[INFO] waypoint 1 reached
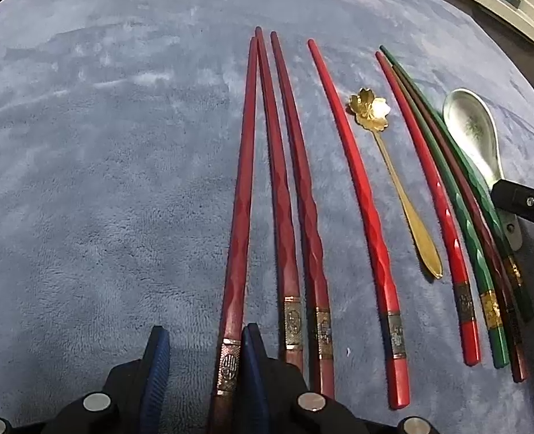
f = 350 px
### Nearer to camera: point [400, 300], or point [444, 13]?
Checking point [400, 300] against point [444, 13], the one with less depth is point [400, 300].

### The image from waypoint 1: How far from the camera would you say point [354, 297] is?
Measured from the camera, point [354, 297] is 0.142 meters away.

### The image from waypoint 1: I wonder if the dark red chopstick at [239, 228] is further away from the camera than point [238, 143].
No.

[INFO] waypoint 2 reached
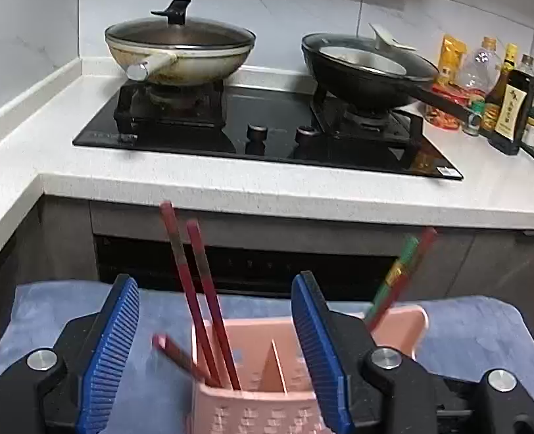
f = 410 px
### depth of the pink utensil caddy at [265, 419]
In camera coordinates, the pink utensil caddy at [265, 419] has a depth of 0.262 meters.

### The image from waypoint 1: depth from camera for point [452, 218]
The estimated depth of point [452, 218] from the camera is 0.177 meters.

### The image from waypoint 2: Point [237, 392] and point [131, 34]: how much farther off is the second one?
Compared with point [237, 392], point [131, 34] is farther from the lens by 0.464 meters.

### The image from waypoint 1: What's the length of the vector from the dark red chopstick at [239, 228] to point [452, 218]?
Measured point to point, the dark red chopstick at [239, 228] and point [452, 218] are 0.120 meters apart.

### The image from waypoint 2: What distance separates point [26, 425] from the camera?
The estimated depth of point [26, 425] from the camera is 0.056 meters.

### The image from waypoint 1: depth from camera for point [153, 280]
Point [153, 280] lies at roughly 0.124 meters from the camera.

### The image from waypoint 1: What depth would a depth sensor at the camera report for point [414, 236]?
From where the picture was taken, point [414, 236] is about 0.168 meters away.

